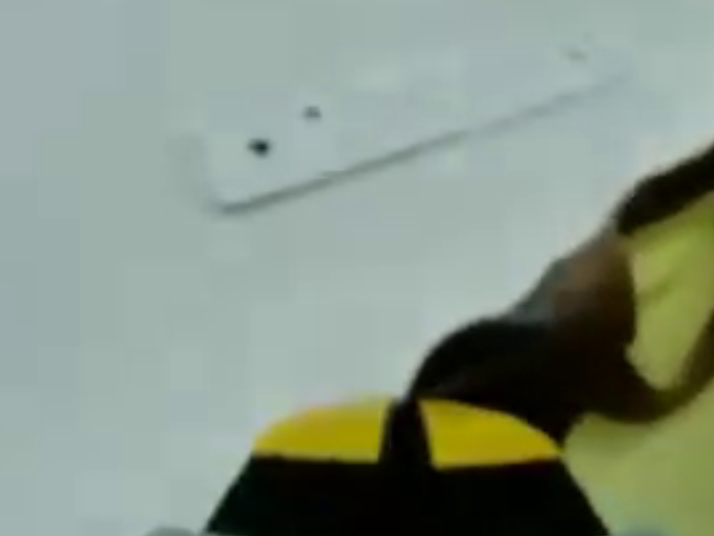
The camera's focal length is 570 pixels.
Does the surface at (694, 169) lie farther from the camera than the surface at (451, 230)?
Answer: Nope.
quick check: the surface at (155, 49) or the surface at (654, 62) closer to cam?
Answer: The surface at (155, 49).
In this picture, how far from the camera is the surface at (169, 521)? Roughly is fine. Spell it out.
Answer: Fifteen centimetres.
